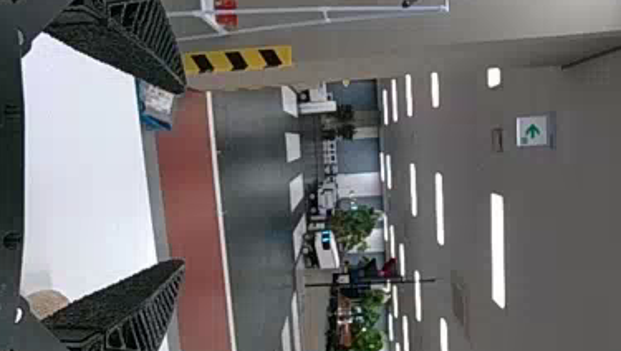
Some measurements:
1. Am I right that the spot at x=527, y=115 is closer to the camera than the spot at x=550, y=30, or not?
no
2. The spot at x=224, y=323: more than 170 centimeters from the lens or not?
yes
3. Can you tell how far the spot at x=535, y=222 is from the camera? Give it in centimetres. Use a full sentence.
The estimated depth of the spot at x=535, y=222 from the camera is 306 centimeters.
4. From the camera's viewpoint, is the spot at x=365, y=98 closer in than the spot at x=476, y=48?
no
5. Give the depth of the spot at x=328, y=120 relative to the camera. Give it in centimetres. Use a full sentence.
From the lens, the spot at x=328, y=120 is about 1127 centimeters away.
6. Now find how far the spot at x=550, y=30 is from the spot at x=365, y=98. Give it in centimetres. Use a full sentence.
The distance separating the spot at x=365, y=98 and the spot at x=550, y=30 is roughly 947 centimeters.
